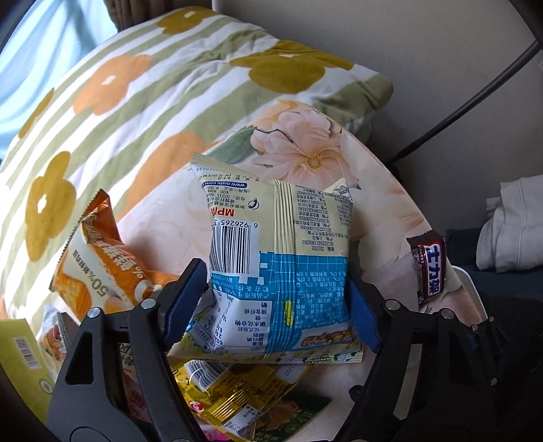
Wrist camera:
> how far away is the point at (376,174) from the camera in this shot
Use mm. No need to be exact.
169
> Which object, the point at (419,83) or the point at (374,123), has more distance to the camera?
point at (374,123)
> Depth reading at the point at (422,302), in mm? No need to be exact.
139
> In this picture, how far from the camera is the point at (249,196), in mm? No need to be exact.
95
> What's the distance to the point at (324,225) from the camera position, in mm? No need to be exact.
95
